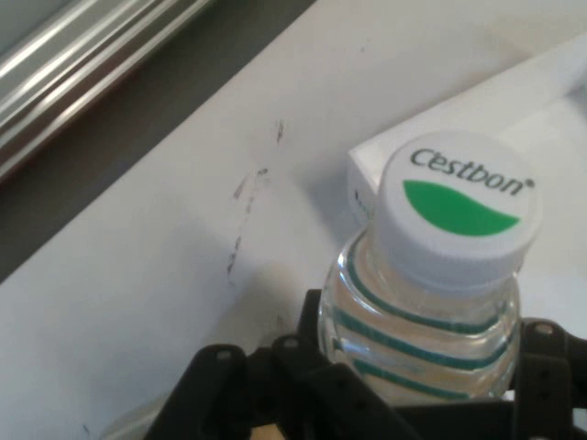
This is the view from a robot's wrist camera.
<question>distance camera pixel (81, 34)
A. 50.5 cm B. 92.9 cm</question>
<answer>A</answer>
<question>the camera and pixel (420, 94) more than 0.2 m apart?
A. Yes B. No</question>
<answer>A</answer>
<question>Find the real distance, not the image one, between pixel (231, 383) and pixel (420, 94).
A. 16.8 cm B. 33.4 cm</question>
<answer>B</answer>
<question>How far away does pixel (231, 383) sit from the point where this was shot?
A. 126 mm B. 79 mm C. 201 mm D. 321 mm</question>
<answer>A</answer>
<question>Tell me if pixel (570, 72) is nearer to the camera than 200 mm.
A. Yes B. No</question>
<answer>B</answer>
